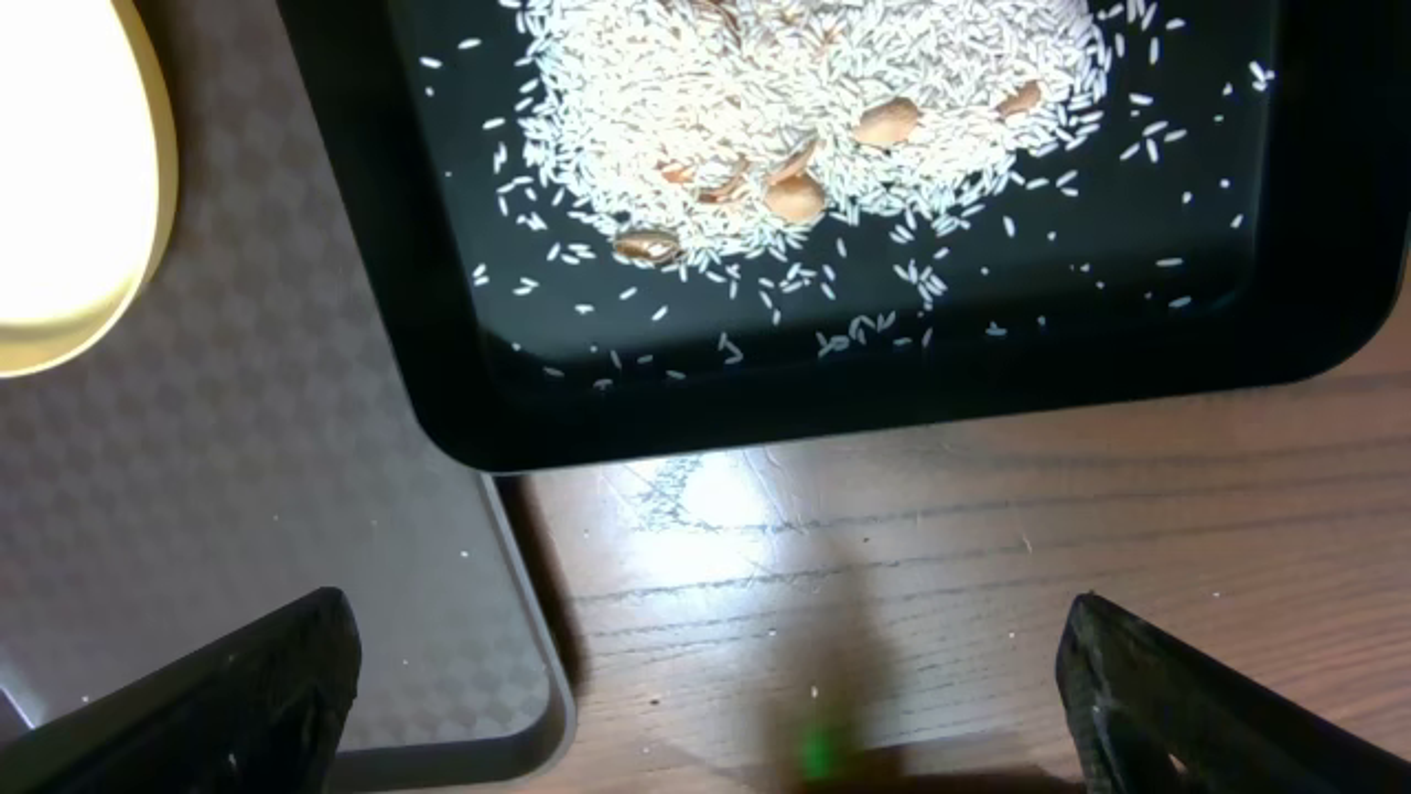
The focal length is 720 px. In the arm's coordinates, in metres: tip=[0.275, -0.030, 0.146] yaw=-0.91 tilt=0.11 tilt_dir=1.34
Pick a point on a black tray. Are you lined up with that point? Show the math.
Black tray: pixel (1290, 279)
Going straight down, the gripper lands at: (734, 343)
Gap right in the image ≈ 0.163 m
Gap up in the image ≈ 0.028 m
Image right, in the arm's axes = (cos(yaw), sin(yaw)) = (cos(-0.91), sin(-0.91)) = (0.614, -0.790)
Image up, in the arm's axes = (-sin(yaw), cos(yaw)) = (0.790, 0.614)
Move = gap right * image right + gap up * image up = 0.163 * (0.614, -0.790) + 0.028 * (0.790, 0.614) = (0.122, -0.112) m
Target = tip + move = (0.275, -0.030) + (0.122, -0.112) = (0.397, -0.142) m
Length of the move = sqrt(0.122^2 + (-0.112)^2) = 0.166 m
Lined up (within 0.02 m)? 0.166 >= 0.02, so no
